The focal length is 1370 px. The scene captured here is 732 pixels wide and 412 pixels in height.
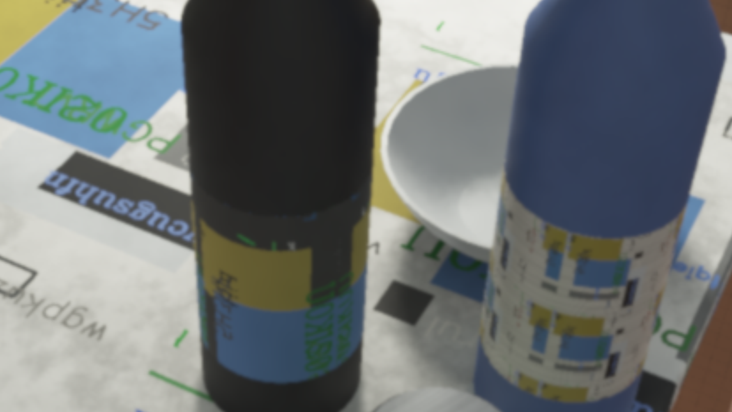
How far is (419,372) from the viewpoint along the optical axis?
0.758 metres

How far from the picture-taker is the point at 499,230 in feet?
2.179

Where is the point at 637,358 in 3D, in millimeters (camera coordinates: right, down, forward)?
(137, 77, 692)

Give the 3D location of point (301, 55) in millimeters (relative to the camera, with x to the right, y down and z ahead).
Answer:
(-27, -62, 566)

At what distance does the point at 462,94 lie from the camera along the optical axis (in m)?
0.883

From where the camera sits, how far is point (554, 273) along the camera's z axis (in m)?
0.639

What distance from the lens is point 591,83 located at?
0.567 m

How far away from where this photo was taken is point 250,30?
1.848 ft

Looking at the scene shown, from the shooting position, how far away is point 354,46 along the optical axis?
1.895 feet

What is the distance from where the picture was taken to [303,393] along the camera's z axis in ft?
2.315

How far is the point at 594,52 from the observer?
56.4 cm

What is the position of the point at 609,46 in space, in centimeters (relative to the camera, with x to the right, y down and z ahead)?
(9.9, -6.5, 56.2)
